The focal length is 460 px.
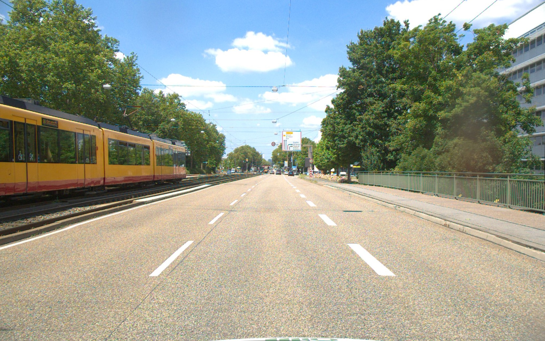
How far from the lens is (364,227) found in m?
12.1

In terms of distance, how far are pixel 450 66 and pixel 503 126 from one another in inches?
302

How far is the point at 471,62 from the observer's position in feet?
123

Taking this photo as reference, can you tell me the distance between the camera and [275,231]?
11250 mm

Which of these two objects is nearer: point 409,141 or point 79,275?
point 79,275

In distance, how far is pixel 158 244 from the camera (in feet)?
29.7

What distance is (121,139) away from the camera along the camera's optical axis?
26.3 metres

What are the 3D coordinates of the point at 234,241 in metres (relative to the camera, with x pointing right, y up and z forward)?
(-0.89, -1.47, 9.53)

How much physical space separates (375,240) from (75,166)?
1498 centimetres

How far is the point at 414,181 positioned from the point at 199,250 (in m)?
21.3

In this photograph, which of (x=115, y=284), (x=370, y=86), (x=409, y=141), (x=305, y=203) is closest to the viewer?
(x=115, y=284)

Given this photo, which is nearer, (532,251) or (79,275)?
(79,275)

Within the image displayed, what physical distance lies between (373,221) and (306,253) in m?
5.59

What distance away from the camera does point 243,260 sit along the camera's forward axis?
7.62m

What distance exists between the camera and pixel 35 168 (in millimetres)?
16694

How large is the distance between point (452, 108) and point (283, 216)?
2473 centimetres

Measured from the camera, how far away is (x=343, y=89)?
4565cm

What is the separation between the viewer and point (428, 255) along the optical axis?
8184mm

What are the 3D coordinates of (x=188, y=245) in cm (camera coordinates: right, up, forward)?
(-173, -145, 897)

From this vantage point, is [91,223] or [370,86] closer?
[91,223]

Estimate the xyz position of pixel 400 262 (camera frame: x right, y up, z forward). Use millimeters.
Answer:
(2066, -1506, 7642)

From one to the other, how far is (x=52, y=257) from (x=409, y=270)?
5.81 m

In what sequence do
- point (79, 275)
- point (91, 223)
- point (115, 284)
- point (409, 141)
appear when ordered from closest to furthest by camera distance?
point (115, 284)
point (79, 275)
point (91, 223)
point (409, 141)
